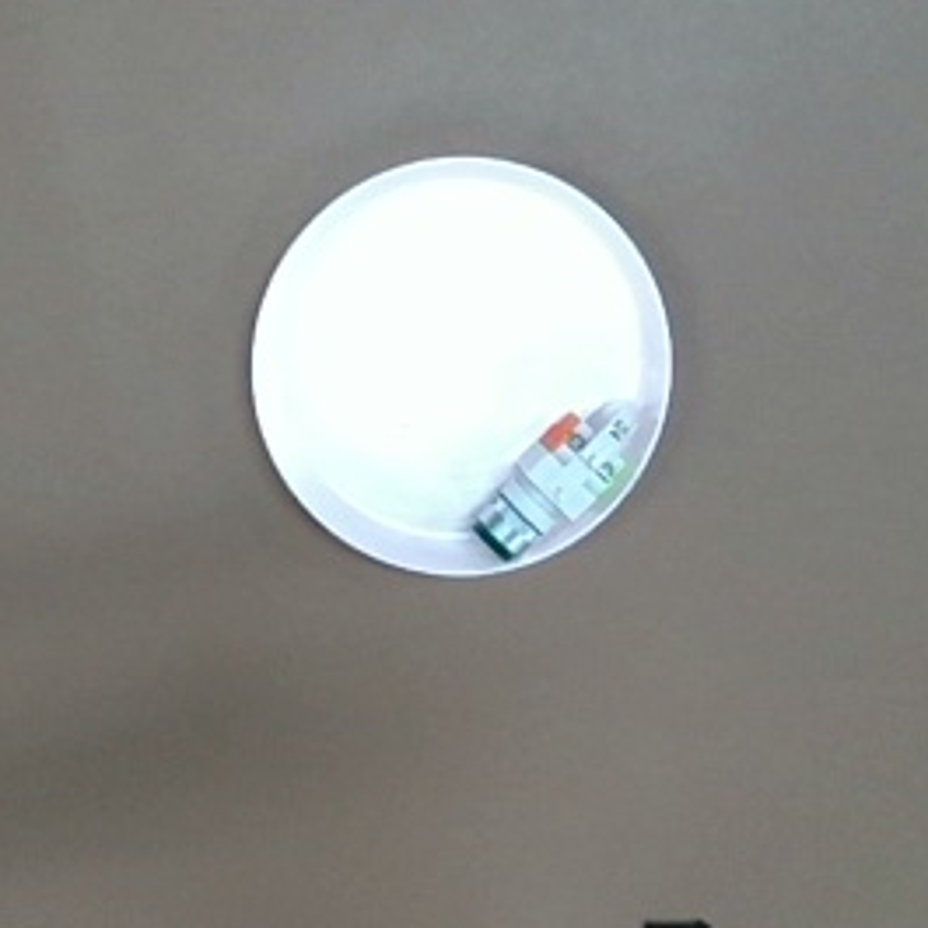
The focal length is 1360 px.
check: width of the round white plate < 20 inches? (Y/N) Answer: Y.
